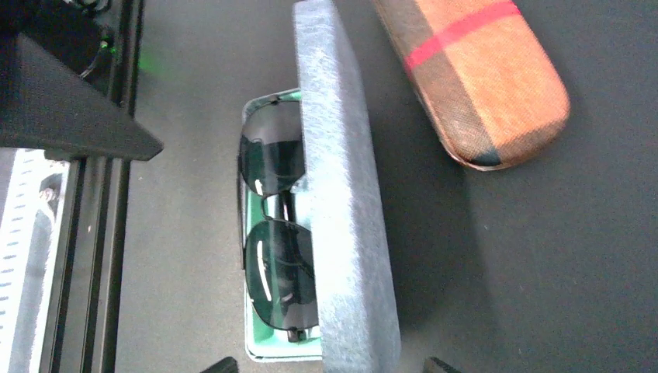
Input: Which is farther out, the spot at (474, 301) or the spot at (263, 142)?
Output: The spot at (263, 142)
Input: depth from camera for the spot at (196, 57)
(Unit: cm)
Output: 27.7 cm
Input: How far is the spot at (423, 274) from where the picture was taken? (Unit: cm)
Output: 18.1 cm
Input: Which lies at a shorter distance from the camera: the spot at (460, 167) or the spot at (375, 215)?
Output: The spot at (375, 215)
Input: What's the depth to the spot at (49, 242)? (Unit: cm)
Output: 27.0 cm
